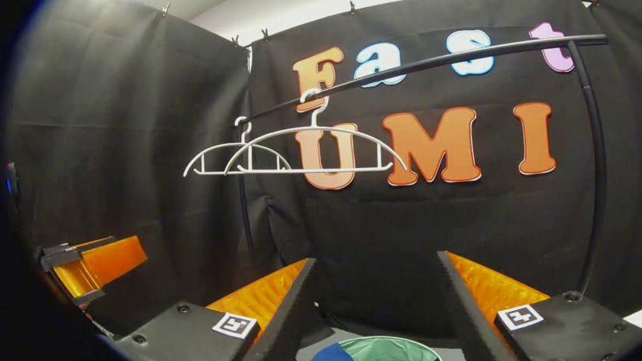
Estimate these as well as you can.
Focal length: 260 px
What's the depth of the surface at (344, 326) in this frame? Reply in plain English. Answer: Depth: 128.4 cm.
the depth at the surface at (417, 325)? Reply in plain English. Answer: Somewhere near 103.4 cm.
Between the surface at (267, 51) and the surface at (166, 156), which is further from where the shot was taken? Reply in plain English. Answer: That would be the surface at (267, 51).
